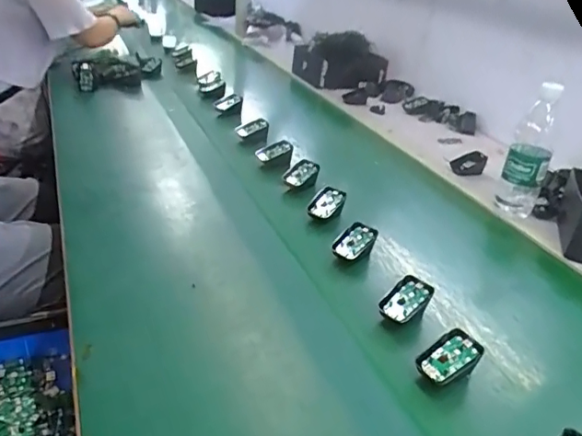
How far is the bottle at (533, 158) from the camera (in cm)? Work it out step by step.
Opposite edges: (554, 82), (510, 213)
True size ≈ 23.0 cm
Size in the image = √((554 − 510)² + (213 − 82)²) = 138 px
Focal length ≈ 510 px
Depth = focal length × true size ÷ size in the image = 510 × 23.0 ÷ 138 = 85.0 cm
